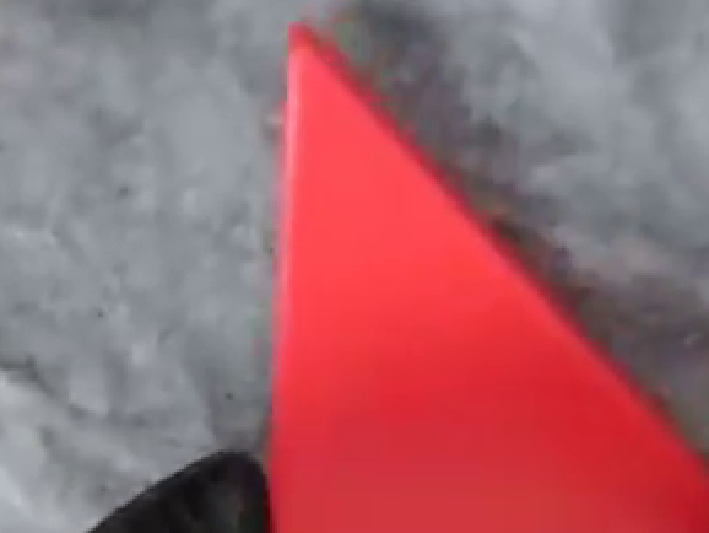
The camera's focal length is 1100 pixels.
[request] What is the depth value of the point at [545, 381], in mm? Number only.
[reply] 104
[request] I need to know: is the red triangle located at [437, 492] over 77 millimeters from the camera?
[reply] yes
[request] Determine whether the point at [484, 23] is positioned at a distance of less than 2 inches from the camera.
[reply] no
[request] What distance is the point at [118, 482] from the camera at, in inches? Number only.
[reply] 4.7
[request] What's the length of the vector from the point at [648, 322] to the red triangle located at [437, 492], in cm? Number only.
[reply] 2.7
